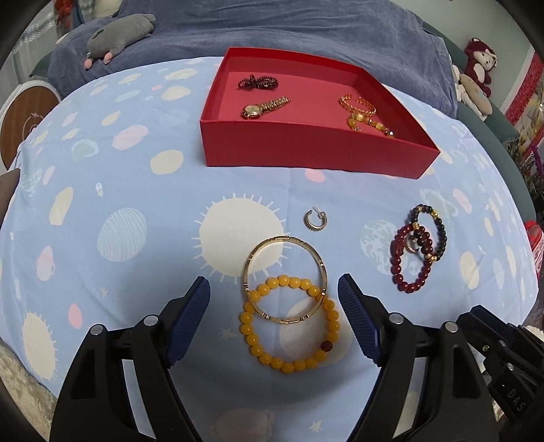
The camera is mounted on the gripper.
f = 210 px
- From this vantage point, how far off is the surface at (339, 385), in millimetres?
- 100 millimetres
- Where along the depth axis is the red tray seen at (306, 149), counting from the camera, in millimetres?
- 165 millimetres
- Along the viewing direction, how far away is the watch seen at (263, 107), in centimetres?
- 22.2 centimetres
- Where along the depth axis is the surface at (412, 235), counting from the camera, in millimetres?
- 163 millimetres
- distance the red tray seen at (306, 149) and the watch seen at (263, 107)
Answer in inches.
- 4.0 inches
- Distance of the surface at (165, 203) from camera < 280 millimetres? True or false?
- true
